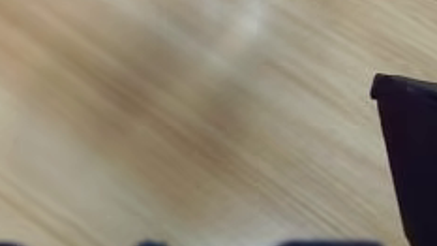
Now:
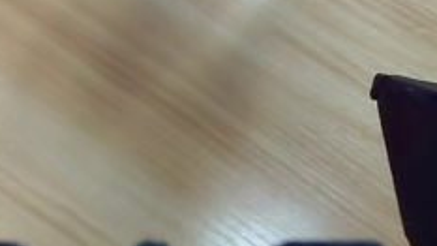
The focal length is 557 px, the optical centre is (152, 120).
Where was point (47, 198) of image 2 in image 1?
[53, 211]
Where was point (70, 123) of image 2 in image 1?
[76, 142]
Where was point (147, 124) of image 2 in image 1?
[147, 144]
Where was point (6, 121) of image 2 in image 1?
[17, 139]
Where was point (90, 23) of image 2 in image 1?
[97, 51]
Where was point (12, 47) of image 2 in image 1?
[25, 72]
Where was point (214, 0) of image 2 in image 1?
[211, 32]
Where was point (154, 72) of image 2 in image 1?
[155, 96]
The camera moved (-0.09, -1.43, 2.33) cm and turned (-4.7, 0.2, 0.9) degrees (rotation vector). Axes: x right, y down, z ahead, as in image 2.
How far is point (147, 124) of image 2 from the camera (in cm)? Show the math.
Match in image 1: (147, 144)
Lens distortion: small
Corrected for the turn = (147, 144) rotated by (4.7, -0.2, -0.9) degrees = (145, 98)
Shift in y = 98 - 124 = -26 px
Pixels from centre = 98 - 120 = -22 px
Depth = (focal length * move down - pixels from centre * move ahead) / shift = (557 * (-1.43) - (-22) * 2.33) / (-26) = (-796.51 - (-51.26)) / (-26) = -745.25 / (-26) = 28.7 cm
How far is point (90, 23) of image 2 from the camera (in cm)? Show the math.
Match in image 1: (97, 51)
Lens distortion: small
Corrected for the turn = (97, 51) rotated by (4.7, -0.2, -0.9) degrees = (93, 5)
Shift in y = 5 - 23 = -18 px
Pixels from centre = 5 - 120 = -115 px
Depth = (focal length * move down - pixels from centre * move ahead) / shift = (557 * (-1.43) - (-115) * 2.33) / (-18) = (-796.51 - (-267.95)) / (-18) = -528.56 / (-18) = 29.4 cm
